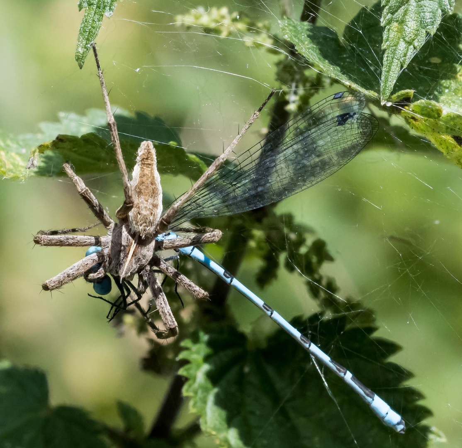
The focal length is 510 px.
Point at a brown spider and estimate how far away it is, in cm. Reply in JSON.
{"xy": [135, 230], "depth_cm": 4.3}
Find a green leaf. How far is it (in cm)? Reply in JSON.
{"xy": [298, 390], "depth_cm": 4.4}
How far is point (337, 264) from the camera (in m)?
0.050
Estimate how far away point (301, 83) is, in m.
0.044
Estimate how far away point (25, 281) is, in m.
0.065
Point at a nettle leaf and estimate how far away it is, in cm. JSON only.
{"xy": [96, 146], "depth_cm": 4.4}
